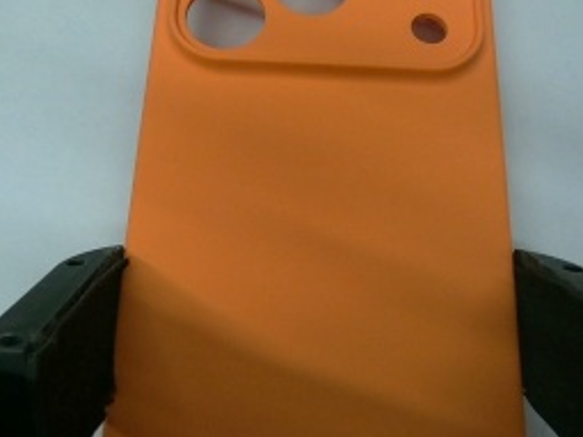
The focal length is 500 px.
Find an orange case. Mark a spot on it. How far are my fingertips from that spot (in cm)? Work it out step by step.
Where the fingertips would meet: at (304, 267), depth ≈ 11.2 cm
Orange case: at (321, 374), depth ≈ 7.9 cm
Forward = object depth - fingertip depth = 7.9 - 11.2 = -3.3 cm
Right of the fingertips ≈ 0.0 cm
Down from the fingertips ≈ 1.5 cm
Total distance = √(forward² + right² + down²) = √((-3.3)² + 0.0² + 1.5²) = 3.6 cm
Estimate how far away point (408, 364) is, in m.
0.08
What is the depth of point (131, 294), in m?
0.08
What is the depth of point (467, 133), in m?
0.09
